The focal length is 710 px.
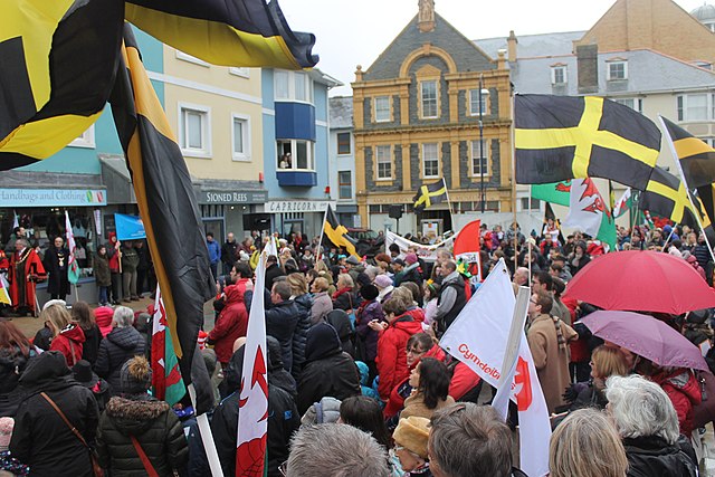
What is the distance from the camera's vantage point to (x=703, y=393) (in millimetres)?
4930

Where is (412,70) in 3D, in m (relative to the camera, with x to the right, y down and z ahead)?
(3.93, -11.91, 50.22)

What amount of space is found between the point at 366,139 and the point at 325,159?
58.8 feet

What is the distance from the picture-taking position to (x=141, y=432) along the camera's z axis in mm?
4488

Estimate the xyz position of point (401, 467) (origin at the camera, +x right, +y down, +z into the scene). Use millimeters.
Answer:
(232, 1206, 3721)

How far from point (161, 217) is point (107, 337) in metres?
3.49

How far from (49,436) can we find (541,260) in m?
12.1

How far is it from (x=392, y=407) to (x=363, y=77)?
4781 centimetres

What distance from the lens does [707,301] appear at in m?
5.84

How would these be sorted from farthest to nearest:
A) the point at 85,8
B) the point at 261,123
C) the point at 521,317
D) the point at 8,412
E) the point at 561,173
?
the point at 261,123
the point at 561,173
the point at 8,412
the point at 521,317
the point at 85,8

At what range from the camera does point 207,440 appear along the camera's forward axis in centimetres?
349

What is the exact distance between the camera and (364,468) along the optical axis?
2275 mm

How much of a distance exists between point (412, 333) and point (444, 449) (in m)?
3.71

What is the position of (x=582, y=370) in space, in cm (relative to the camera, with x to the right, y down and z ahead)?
(238, 140, 748)

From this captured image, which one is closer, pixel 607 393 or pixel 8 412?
pixel 607 393

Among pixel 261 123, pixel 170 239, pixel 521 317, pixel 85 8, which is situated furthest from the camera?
pixel 261 123

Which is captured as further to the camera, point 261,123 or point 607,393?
point 261,123

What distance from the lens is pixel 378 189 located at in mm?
50531

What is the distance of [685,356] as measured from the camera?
15.3 ft

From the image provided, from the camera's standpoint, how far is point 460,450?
2957 millimetres

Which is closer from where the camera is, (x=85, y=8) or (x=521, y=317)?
(x=85, y=8)

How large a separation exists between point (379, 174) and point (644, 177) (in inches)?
1695

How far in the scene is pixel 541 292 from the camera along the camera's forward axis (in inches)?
255
